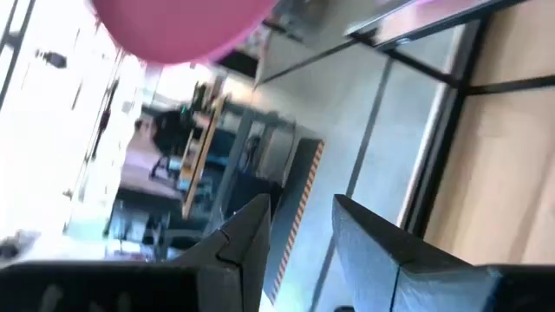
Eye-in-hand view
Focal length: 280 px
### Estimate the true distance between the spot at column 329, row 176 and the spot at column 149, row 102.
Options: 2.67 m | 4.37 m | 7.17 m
2.67 m

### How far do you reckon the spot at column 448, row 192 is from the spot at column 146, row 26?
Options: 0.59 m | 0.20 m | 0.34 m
0.34 m

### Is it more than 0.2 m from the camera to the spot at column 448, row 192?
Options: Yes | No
Yes

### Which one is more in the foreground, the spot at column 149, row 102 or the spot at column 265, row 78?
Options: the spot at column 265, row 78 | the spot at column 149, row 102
the spot at column 149, row 102

